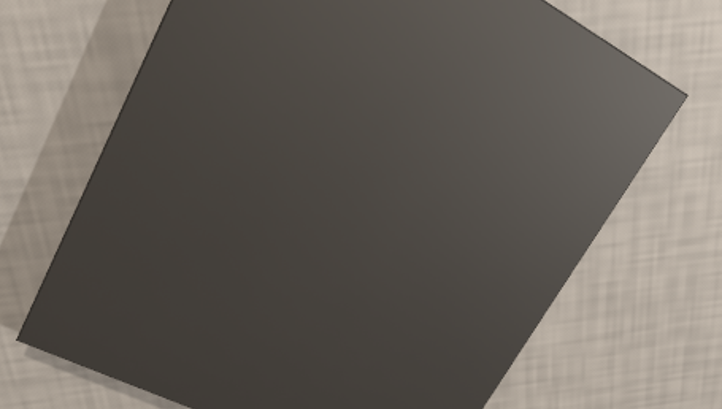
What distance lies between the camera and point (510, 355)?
9.03 inches

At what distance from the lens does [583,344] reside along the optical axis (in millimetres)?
258

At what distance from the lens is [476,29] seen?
0.20 metres

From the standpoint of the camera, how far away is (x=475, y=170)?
21.1cm

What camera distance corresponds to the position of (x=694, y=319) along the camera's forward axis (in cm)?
26.0

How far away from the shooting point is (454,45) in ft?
0.66

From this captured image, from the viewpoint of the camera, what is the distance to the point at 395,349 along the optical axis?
0.736 ft

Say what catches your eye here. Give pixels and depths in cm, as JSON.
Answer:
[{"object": "box", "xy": [343, 178], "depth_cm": 20.7}]
